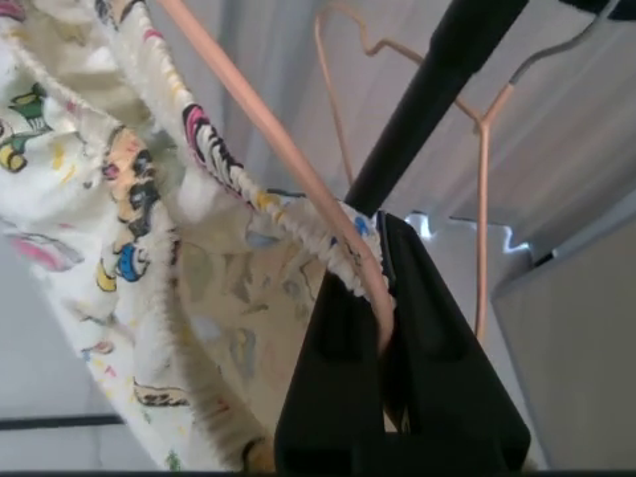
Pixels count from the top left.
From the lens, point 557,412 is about 121 centimetres away.
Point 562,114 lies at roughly 120 centimetres from the camera.
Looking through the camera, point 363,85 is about 108 centimetres away.
